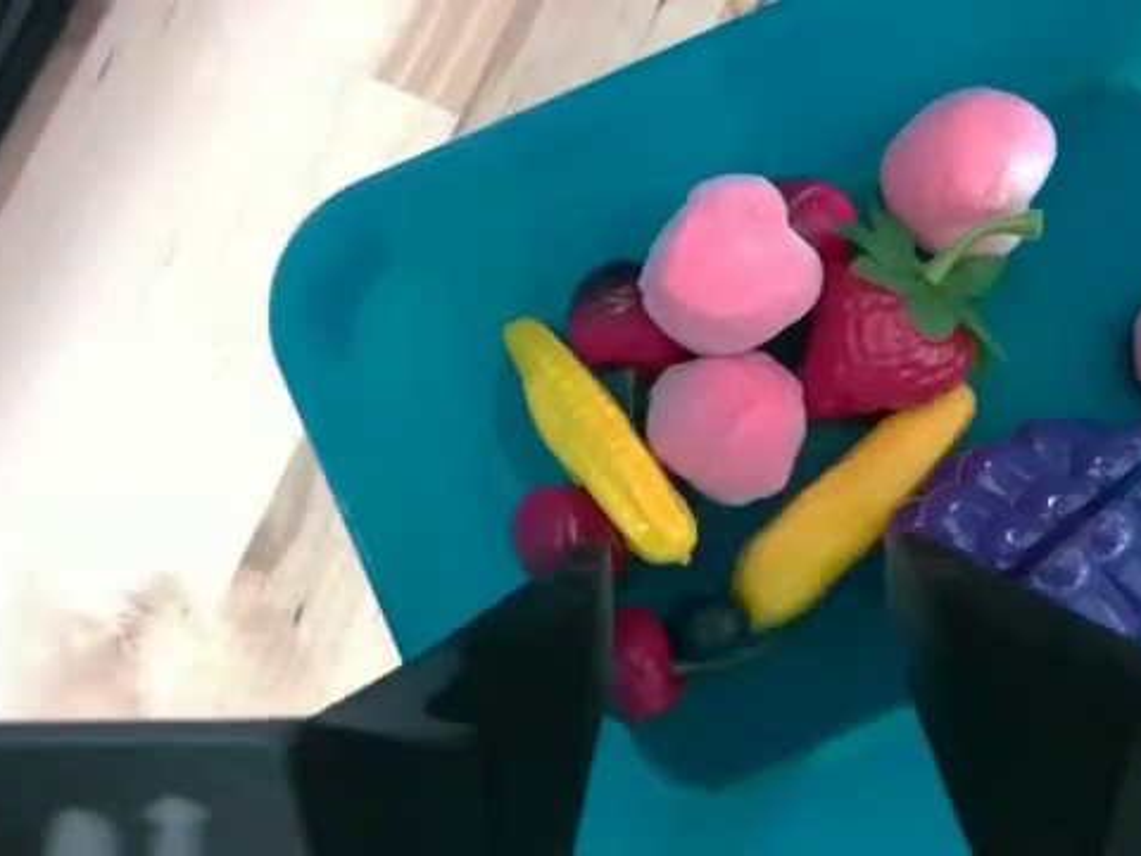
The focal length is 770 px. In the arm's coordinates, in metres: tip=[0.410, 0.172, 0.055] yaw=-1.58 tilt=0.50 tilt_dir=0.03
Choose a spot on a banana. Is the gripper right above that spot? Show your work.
Banana: at (852, 502)
Spot straight below the gripper: (733, 565)
Gap right in the picture ≈ 0.022 m
Gap up in the picture ≈ 0.012 m
Picture right, in the arm's axes = (cos(yaw), sin(yaw)) = (cos(-1.58), sin(-1.58)) = (-0.009, -1.000)
Picture up, in the arm's axes = (-sin(yaw), cos(yaw)) = (1.000, -0.009)
Move = gap right × picture right + gap up × picture up = 0.022 × (-0.009, -1.000) + 0.012 × (1.000, -0.009) = (0.012, -0.022) m
Target = tip + move = (0.410, 0.172) + (0.012, -0.022) = (0.422, 0.150) m
Length of the move = √(0.012² + (-0.022)²) = 0.025 m
Lined up (within 0.02 m)? 0.025 ≥ 0.02, so no
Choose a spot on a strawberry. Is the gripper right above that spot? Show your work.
Strawberry: at (887, 348)
Spot straight below the gripper: (733, 565)
Gap right in the picture ≈ 0.026 m
Gap up in the picture ≈ 0.038 m
Picture right, in the arm's axes = (cos(yaw), sin(yaw)) = (cos(-1.58), sin(-1.58)) = (-0.009, -1.000)
Picture up, in the arm's axes = (-sin(yaw), cos(yaw)) = (1.000, -0.009)
Move = gap right × picture right + gap up × picture up = 0.026 × (-0.009, -1.000) + 0.038 × (1.000, -0.009) = (0.038, -0.026) m
Target = tip + move = (0.410, 0.172) + (0.038, -0.026) = (0.448, 0.146) m
Length of the move = √(0.038² + (-0.026)²) = 0.046 m
Lined up (within 0.02 m)? 0.046 ≥ 0.02, so no
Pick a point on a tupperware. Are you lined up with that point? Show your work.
Tupperware: at (386, 286)
Spot straight below the gripper: (733, 565)
Gap right in the picture ≈ -0.053 m
Gap up in the picture ≈ 0.042 m
Picture right, in the arm's axes = (cos(yaw), sin(yaw)) = (cos(-1.58), sin(-1.58)) = (-0.009, -1.000)
Picture up, in the arm's axes = (-sin(yaw), cos(yaw)) = (1.000, -0.009)
Move = gap right × picture right + gap up × picture up = -0.053 × (-0.009, -1.000) + 0.042 × (1.000, -0.009) = (0.042, 0.053) m
Target = tip + move = (0.410, 0.172) + (0.042, 0.053) = (0.452, 0.225) m
Length of the move = √(0.042² + 0.053²) = 0.068 m
Lined up (within 0.02 m)? 0.068 ≥ 0.02, so no
